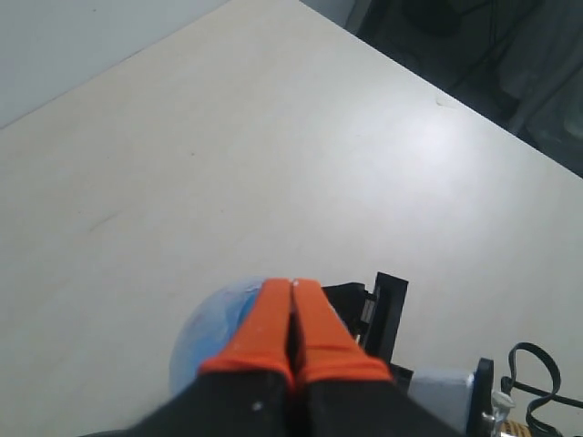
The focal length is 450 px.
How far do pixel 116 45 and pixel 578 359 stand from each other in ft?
1.854

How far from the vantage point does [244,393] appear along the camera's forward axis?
6.8 centimetres

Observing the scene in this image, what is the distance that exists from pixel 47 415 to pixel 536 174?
0.559 meters

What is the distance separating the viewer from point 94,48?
47.4 centimetres

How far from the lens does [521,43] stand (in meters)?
1.776

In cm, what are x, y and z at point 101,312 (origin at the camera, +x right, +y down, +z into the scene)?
(-14.2, 8.6, 34.1)

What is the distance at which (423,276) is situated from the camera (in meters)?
0.436

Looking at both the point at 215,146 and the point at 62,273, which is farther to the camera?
the point at 215,146

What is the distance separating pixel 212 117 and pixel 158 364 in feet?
0.812

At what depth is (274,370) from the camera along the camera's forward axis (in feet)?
0.249

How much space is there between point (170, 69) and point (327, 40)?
21.5cm

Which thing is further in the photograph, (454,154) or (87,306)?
(454,154)

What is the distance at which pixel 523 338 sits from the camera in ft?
1.409

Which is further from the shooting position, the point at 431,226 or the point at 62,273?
the point at 431,226

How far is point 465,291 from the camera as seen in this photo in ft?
1.442

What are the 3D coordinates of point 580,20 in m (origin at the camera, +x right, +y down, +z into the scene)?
(0.977, -0.597, 1.519)

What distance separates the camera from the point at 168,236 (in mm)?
387

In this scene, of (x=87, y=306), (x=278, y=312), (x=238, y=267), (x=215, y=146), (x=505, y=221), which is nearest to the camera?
(x=278, y=312)

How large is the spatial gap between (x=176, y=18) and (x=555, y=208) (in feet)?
1.639

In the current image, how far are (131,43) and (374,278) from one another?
359 mm

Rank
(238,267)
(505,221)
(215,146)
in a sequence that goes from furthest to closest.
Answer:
(505,221)
(215,146)
(238,267)

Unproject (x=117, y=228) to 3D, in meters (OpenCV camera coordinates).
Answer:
(-0.144, 0.026, 0.378)

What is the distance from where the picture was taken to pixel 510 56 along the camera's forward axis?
183.3 cm
